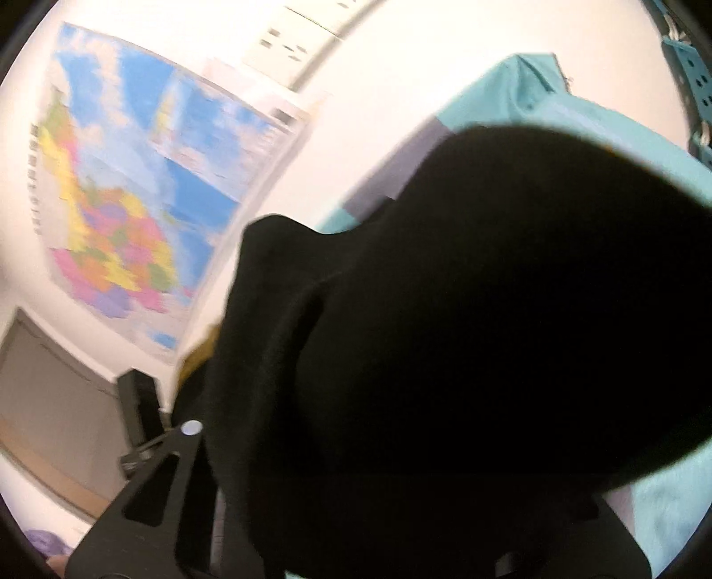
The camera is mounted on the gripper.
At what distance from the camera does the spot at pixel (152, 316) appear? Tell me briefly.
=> 63.2 cm.
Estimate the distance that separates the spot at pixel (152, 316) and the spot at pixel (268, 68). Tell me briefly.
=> Just about 70.4 cm.
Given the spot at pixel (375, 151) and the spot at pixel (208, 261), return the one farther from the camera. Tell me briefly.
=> It's the spot at pixel (208, 261).
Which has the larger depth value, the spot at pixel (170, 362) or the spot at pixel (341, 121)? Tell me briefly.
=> That's the spot at pixel (170, 362).
